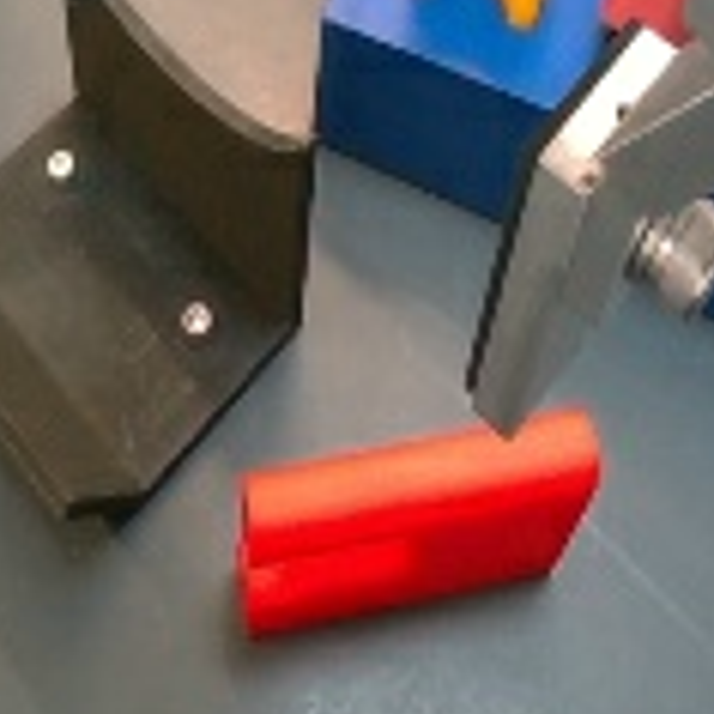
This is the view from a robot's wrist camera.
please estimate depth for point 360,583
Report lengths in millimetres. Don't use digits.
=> two hundred seventy-nine millimetres
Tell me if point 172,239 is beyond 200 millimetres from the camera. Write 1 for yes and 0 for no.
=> 1
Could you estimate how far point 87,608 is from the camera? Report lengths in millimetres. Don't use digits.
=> two hundred eighty-nine millimetres
